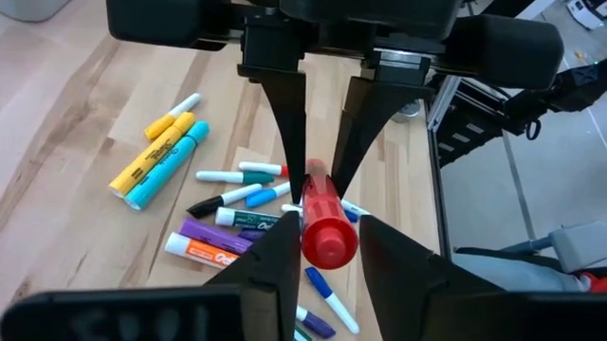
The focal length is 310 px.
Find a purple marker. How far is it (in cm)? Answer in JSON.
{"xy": [203, 232], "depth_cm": 30.1}
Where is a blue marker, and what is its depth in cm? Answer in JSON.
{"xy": [144, 190], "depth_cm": 29.3}
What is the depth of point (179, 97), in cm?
37.3
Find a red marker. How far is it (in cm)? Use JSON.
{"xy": [329, 238], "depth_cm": 9.5}
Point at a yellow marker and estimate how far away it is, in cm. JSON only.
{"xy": [136, 170], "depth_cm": 29.7}
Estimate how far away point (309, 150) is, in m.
0.424
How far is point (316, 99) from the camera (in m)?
0.473
